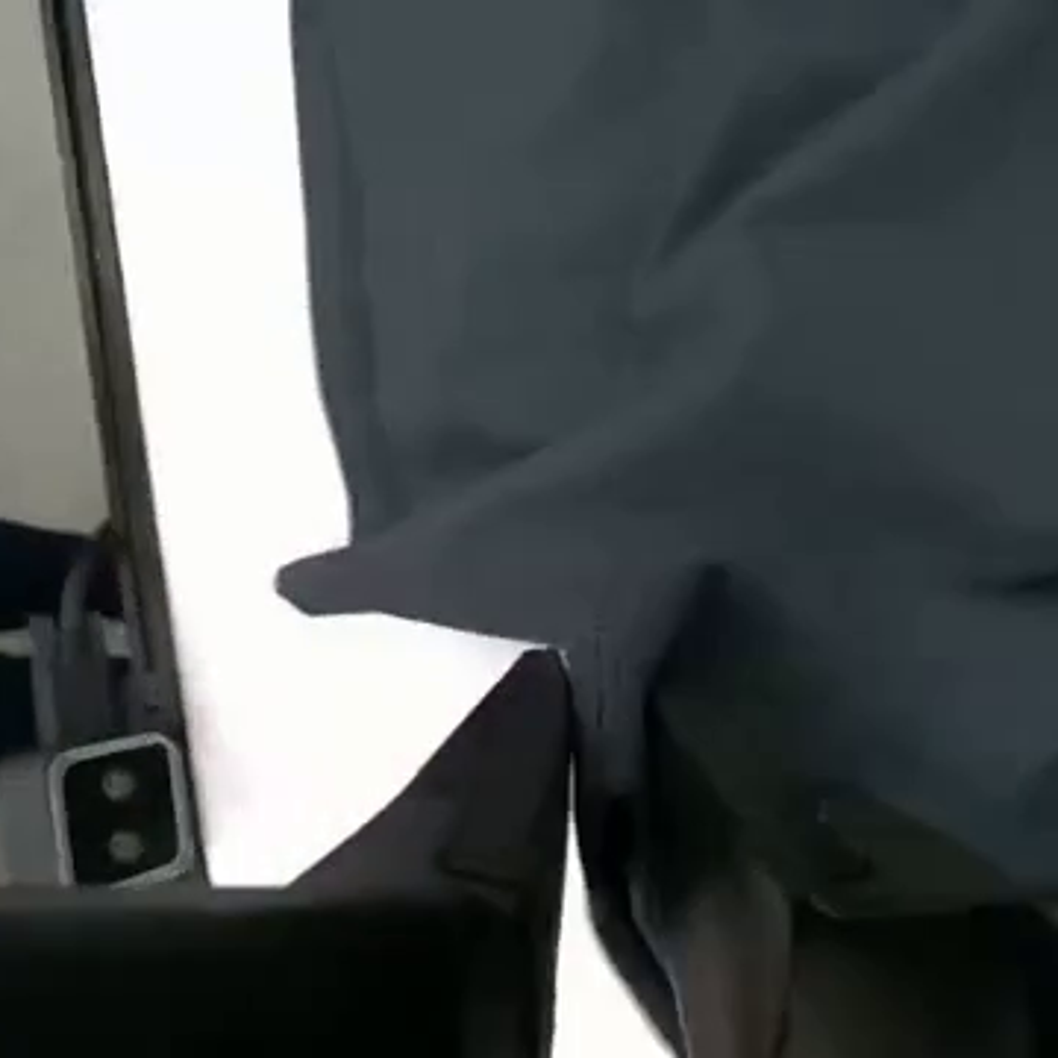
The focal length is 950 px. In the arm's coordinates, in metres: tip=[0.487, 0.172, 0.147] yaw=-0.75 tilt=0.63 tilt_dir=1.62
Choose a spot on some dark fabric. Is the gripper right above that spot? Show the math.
Dark fabric: at (824, 292)
Going straight down, the gripper lands at: (785, 649)
Error right in the picture ≈ 0.010 m
Error up in the picture ≈ 0.075 m
Picture right, in the arm's axes = (cos(yaw), sin(yaw)) = (cos(-0.75), sin(-0.75)) = (0.732, -0.682)
Picture up, in the arm's axes = (-sin(yaw), cos(yaw)) = (0.682, 0.732)
Move = error right · picture right + error up · picture up = 0.010 · (0.732, -0.682) + 0.075 · (0.682, 0.732) = (0.058, 0.048) m
Goal = tip + move = (0.487, 0.172) + (0.058, 0.048) = (0.545, 0.220) m
Length of the move = √(0.058² + 0.048²) = 0.075 m
Lined up (within 0.02 m)? 0.075 ≥ 0.02, so no
